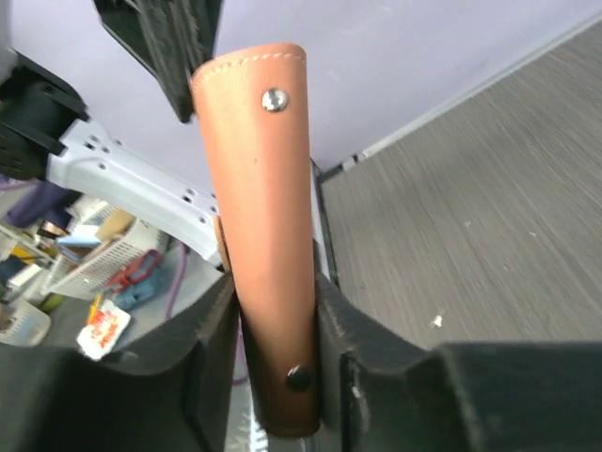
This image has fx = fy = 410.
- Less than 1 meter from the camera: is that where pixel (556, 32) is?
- yes
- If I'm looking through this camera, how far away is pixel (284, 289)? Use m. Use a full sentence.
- In this image, the depth of pixel (284, 289) is roughly 0.113 meters.
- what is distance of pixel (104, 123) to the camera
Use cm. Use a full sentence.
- Seen from the camera, pixel (104, 123) lies at a depth of 67.3 centimeters.
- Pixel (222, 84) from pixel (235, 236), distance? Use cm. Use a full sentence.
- A straight line from pixel (222, 84) to pixel (235, 236) would be 4.0 centimeters long.
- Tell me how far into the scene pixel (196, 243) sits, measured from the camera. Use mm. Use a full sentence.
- Pixel (196, 243) has a depth from the camera of 431 millimeters.
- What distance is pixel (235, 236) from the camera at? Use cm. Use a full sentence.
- Pixel (235, 236) lies at roughly 11.2 centimeters from the camera.
